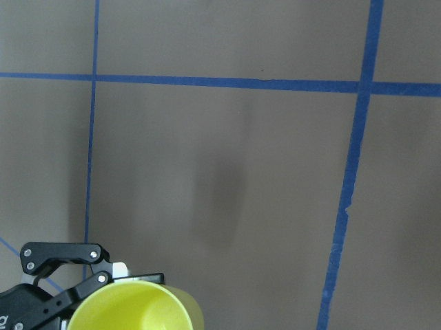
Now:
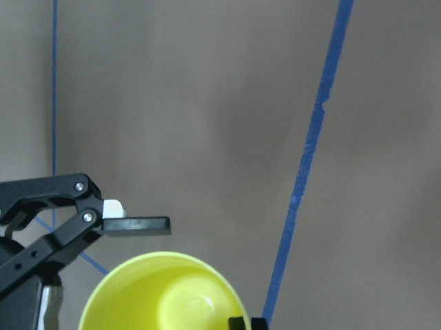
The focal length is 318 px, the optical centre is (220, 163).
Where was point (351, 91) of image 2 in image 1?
[371, 199]
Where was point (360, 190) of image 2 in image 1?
[388, 289]
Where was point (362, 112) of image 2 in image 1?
[383, 218]
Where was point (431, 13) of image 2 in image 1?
[435, 139]
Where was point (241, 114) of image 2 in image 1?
[270, 212]
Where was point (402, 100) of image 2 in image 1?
[418, 210]
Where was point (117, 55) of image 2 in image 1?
[150, 152]
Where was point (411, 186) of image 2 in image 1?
[435, 288]
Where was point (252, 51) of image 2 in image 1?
[277, 159]
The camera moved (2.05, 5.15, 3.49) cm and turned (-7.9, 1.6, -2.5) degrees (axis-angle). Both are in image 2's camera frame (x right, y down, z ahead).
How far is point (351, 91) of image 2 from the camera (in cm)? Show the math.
Same point in image 1: (371, 199)
Lens distortion: small
With the camera's turn undone = (371, 199) rotated by (7.9, -1.6, 2.5) degrees = (358, 161)
Shift in y = 161 − 91 = 70 px
Pixels from centre = 161 − 163 = -2 px
Depth = (focal length × move down − pixels from centre × move ahead) / shift = (318 × 5.15 − (-2) × 3.49) / 70 = (1637.7 − (-6.98)) / 70 = 1644.68 / 70 = 23.5 cm
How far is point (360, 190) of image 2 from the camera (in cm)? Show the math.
Same point in image 1: (388, 289)
Lens distortion: small
With the camera's turn undone = (388, 289) rotated by (7.9, -1.6, 2.5) degrees = (365, 246)
Shift in y = 246 − 190 = 56 px
Pixels from centre = 246 − 163 = 83 px
Depth = (focal length × move down − pixels from centre × move ahead) / shift = (318 × 5.15 − 83 × 3.49) / 56 = (1637.7 − 289.67) / 56 = 1348.03 / 56 = 24.1 cm
